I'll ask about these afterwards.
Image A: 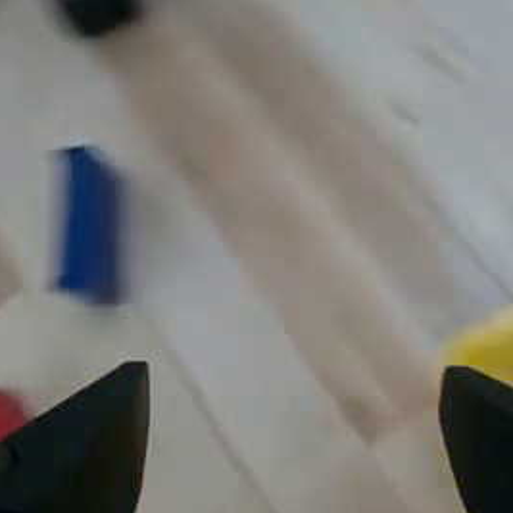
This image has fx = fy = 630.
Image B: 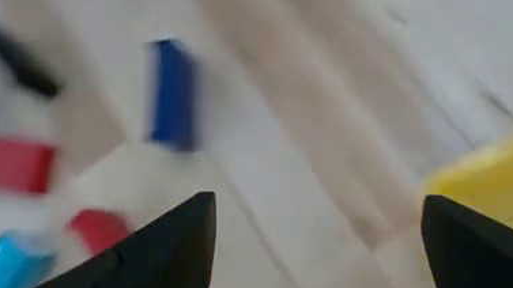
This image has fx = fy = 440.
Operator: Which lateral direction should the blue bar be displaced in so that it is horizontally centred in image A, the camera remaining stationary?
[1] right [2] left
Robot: 1
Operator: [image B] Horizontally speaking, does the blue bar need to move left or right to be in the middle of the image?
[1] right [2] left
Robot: 1
